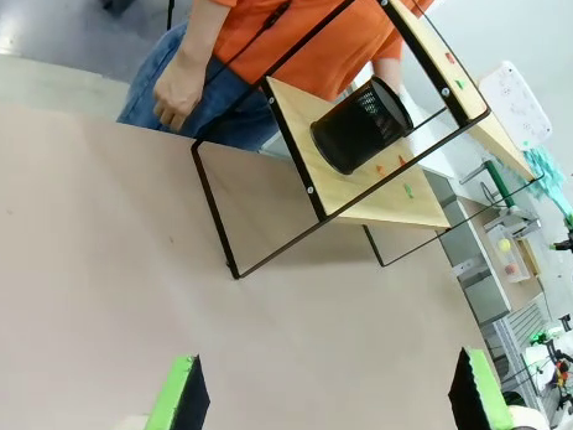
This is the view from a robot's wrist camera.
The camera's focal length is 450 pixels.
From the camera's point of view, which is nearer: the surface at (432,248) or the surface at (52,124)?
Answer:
the surface at (52,124)
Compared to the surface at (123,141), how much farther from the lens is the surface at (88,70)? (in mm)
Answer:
roughly 924 millimetres
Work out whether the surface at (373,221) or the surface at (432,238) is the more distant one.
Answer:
the surface at (432,238)
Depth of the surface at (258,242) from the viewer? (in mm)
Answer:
roughly 674 millimetres
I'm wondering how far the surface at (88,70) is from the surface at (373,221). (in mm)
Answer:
roughly 1378 millimetres
